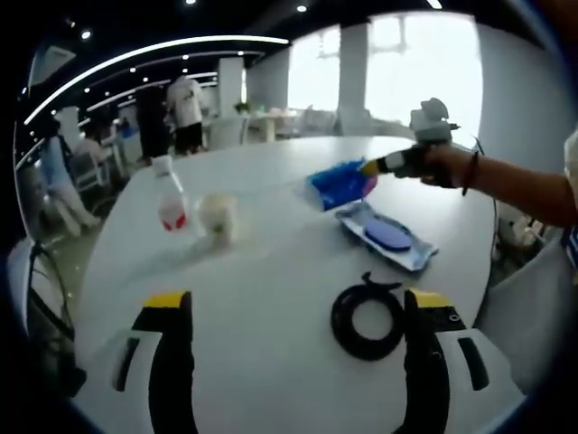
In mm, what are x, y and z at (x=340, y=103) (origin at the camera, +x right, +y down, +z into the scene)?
(755, -1857, 2852)

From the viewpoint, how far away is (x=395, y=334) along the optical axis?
0.598 ft

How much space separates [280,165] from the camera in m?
0.711

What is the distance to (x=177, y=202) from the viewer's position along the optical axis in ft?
0.819

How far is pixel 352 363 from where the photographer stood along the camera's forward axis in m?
0.161

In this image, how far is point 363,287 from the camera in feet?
0.803

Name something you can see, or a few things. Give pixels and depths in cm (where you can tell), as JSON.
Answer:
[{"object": "bottle", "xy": [172, 195], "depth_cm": 24.2}, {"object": "black ring", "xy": [368, 320]}, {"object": "flat white packet", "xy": [386, 235], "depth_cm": 34.3}, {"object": "blue bag", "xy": [338, 183], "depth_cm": 32.0}]

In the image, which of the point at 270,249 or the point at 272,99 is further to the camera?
the point at 272,99

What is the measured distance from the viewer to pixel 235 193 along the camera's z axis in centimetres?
50.5

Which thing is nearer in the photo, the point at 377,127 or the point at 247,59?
the point at 377,127

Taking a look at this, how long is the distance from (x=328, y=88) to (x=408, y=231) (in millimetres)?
3584

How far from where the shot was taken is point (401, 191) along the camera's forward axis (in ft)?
1.822

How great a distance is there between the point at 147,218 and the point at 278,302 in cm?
40.7

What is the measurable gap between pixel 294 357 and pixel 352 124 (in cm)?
166.0

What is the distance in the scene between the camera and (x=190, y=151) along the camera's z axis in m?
2.267

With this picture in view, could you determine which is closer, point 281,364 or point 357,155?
point 281,364

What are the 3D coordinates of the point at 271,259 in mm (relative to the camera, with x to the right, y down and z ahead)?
(-42, 78, 307)

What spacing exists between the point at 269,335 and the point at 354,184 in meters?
0.268
